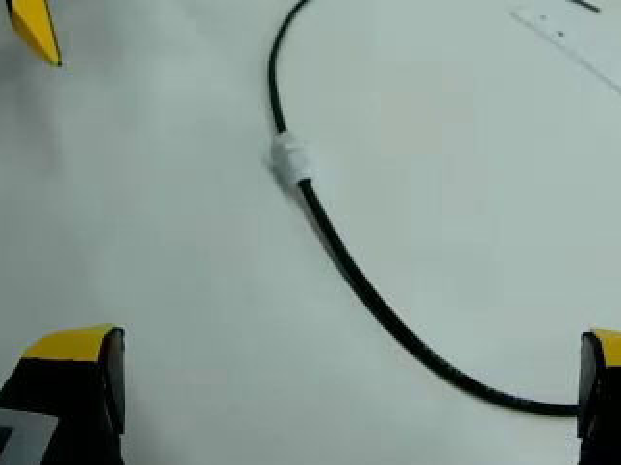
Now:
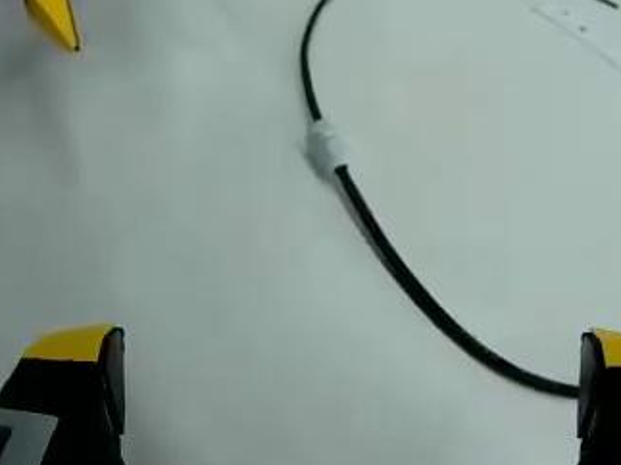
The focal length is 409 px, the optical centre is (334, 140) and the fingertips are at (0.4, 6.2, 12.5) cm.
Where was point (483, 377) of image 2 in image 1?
[449, 394]
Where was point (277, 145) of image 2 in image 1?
[246, 156]
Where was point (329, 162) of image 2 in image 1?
[292, 176]
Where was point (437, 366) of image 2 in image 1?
[404, 379]
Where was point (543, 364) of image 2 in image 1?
[512, 380]
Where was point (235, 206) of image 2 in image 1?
[201, 218]
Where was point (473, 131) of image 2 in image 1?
[445, 142]
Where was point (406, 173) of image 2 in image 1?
[372, 186]
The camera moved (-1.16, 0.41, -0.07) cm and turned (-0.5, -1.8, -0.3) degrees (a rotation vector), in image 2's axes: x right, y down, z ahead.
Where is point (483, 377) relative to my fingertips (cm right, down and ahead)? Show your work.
In image 1: (449, 394)
Lens distortion: too large to triangulate
Estimated depth ≈ 15.7 cm
Right of the camera ≈ 6.9 cm
Down from the camera ≈ 11.0 cm
Offset = (right, down, depth) - fingertips = (6.9, 11.0, 15.7) - (0.4, 6.2, 12.5) = (6.5, 4.8, 3.2) cm
If I closed now, would that point be between the fingertips? no
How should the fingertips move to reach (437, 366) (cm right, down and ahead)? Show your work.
In image 1: (404, 379)
Lens distortion: too large to triangulate
Estimated depth ≈ 16.2 cm
Right of the camera ≈ 4.7 cm
Down from the camera ≈ 10.3 cm
Offset = (right, down, depth) - fingertips = (4.7, 10.3, 16.2) - (0.4, 6.2, 12.5) = (4.3, 4.1, 3.7) cm
If I closed now, would that point be between the fingertips? no
